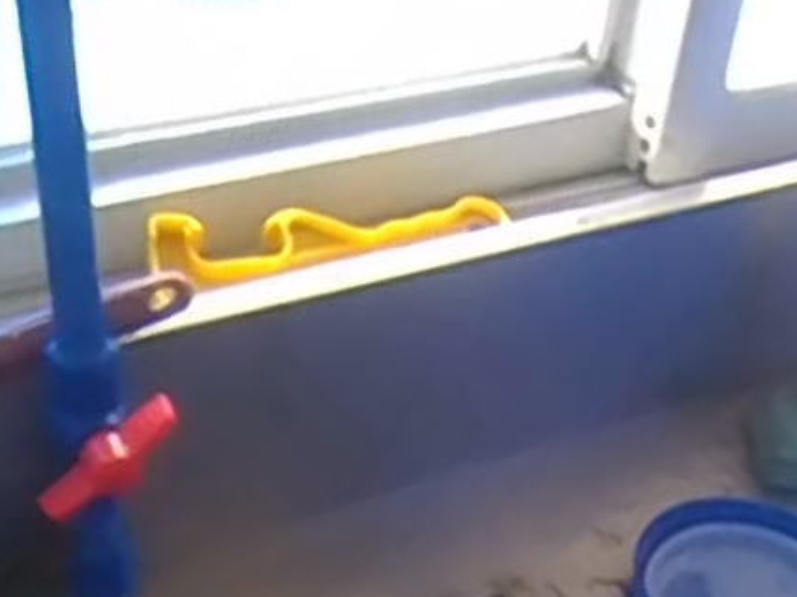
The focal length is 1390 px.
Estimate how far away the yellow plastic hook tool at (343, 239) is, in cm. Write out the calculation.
Edges: (148, 239), (510, 221)
True span across the view ≈ 18.7 cm
Span in pixels = sqrt((510 - 148)^2 + (239 - 221)^2) = 362 px
Depth = focal length * true span / span in pixels = 1390 * 18.7 / 362 = 71.8 cm
